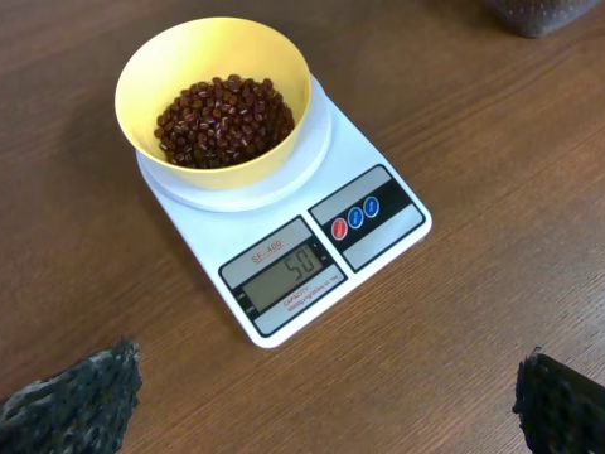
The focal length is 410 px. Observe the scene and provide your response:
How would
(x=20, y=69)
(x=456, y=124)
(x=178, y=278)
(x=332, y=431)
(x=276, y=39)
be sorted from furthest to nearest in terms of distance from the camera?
(x=20, y=69) → (x=456, y=124) → (x=178, y=278) → (x=276, y=39) → (x=332, y=431)

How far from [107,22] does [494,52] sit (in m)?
0.372

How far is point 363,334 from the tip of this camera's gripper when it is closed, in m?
0.189

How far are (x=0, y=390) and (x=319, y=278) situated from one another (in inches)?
8.35

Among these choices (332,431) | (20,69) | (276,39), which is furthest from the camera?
(20,69)

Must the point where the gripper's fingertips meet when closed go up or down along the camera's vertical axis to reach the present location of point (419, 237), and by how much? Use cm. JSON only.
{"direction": "up", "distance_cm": 2.6}

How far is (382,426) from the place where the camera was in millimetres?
254

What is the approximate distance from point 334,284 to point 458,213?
0.117 m

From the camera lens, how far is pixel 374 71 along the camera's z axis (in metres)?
0.371

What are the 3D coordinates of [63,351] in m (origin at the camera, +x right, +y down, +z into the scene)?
(-0.156, 0.081, 0.278)

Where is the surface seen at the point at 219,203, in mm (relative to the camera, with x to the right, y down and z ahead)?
(-55, -16, 279)

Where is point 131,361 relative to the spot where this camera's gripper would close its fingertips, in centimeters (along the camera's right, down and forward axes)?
(-4.6, -0.3, 0.2)

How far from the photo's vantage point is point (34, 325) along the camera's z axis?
28.6 centimetres

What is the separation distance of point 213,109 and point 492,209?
0.733 ft

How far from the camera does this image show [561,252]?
29.6cm

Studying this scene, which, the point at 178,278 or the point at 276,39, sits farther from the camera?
the point at 178,278

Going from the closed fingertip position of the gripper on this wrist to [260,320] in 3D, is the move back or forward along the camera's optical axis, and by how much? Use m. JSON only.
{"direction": "forward", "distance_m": 0.171}

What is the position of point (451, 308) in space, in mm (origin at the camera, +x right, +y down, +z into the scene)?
(106, 58, 282)

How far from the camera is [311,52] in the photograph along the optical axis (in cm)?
38.2

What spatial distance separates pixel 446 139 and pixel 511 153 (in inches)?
2.19

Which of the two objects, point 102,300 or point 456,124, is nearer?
point 102,300

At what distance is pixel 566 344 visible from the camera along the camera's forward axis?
0.885 feet

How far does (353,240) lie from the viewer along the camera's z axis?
286mm

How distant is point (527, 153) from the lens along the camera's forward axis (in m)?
0.332

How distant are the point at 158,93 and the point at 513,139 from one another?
0.285 m

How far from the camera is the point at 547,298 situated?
0.928 ft

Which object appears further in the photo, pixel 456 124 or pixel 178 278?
pixel 456 124
